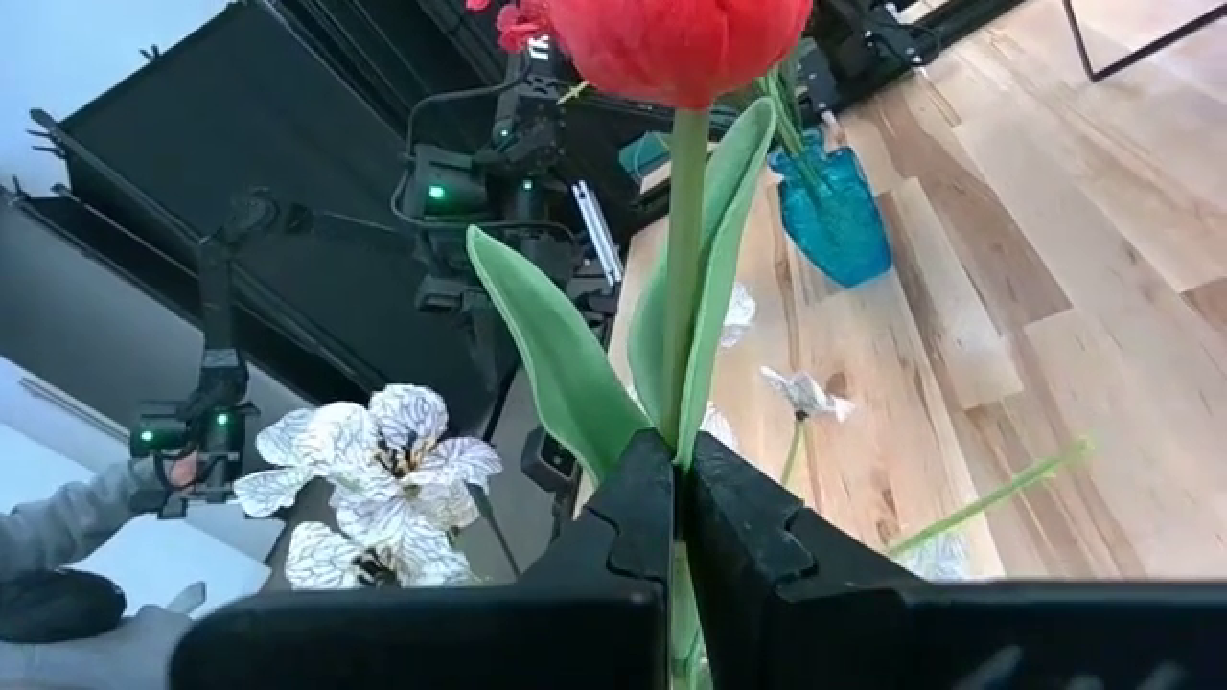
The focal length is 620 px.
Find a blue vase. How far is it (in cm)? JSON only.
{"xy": [836, 230], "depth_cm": 48.7}
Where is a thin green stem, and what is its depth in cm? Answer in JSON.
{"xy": [687, 142], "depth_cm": 9.6}
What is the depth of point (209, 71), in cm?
204.3
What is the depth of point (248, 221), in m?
0.79
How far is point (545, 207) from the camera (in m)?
0.59
